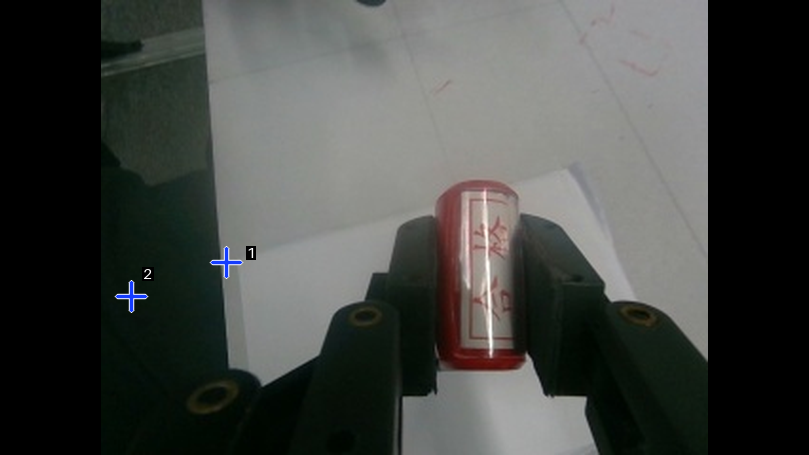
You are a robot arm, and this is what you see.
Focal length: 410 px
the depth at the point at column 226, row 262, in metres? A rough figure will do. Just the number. 0.18
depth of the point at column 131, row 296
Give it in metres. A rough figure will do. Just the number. 0.25
